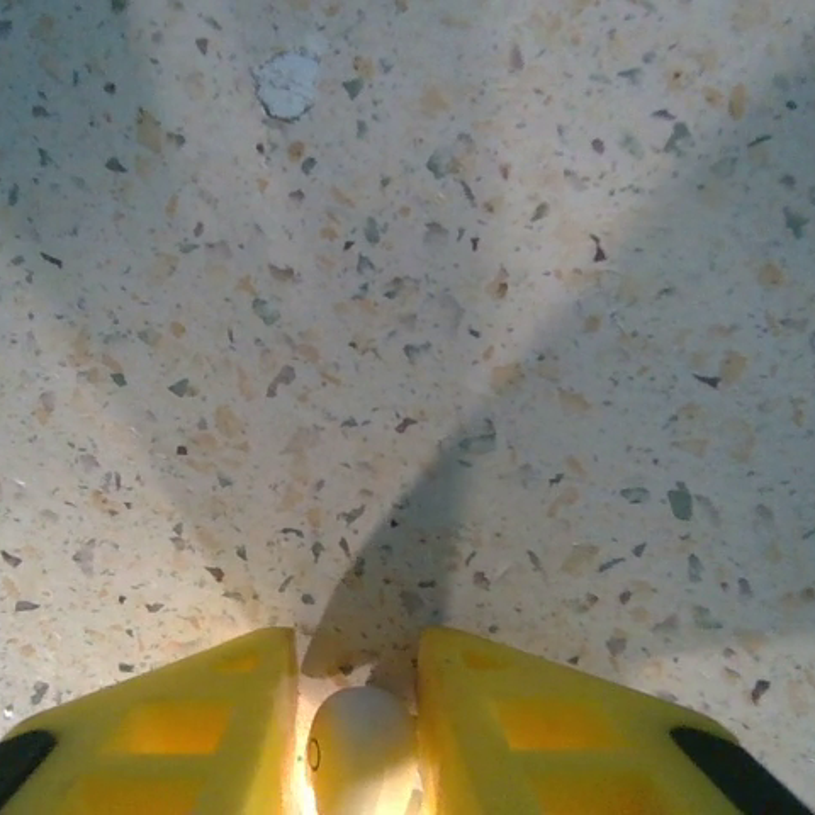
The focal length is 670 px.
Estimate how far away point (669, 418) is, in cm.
8.4
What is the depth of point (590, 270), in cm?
8.2
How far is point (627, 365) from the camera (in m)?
0.084
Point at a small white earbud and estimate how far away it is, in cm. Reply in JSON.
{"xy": [364, 747], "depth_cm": 8.1}
